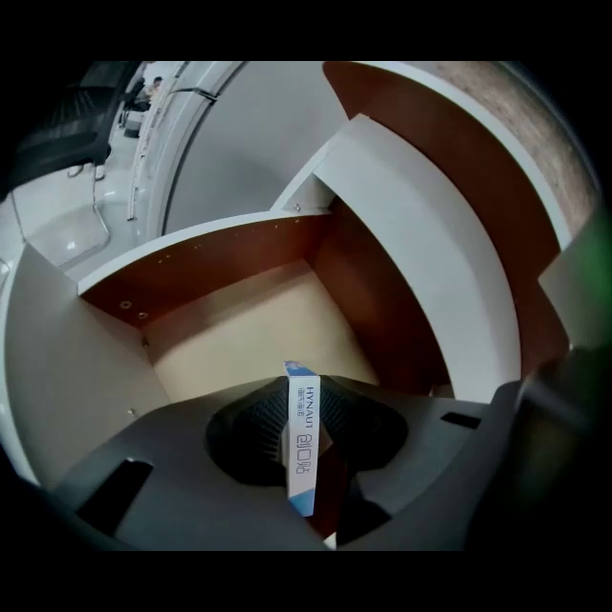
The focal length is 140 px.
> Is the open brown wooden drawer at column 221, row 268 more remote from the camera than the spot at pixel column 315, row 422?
Yes.
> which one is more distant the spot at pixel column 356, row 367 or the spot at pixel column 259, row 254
spot at pixel column 356, row 367
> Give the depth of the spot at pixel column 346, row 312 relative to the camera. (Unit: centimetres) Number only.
21.8
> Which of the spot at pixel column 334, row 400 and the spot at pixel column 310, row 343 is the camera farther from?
spot at pixel column 310, row 343
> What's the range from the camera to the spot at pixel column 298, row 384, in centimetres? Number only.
9.9
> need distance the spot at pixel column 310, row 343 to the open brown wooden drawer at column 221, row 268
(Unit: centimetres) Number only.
14.8
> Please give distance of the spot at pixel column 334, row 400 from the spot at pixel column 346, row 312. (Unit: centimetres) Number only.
15.0
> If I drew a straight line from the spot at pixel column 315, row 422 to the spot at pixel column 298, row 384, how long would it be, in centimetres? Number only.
3.4
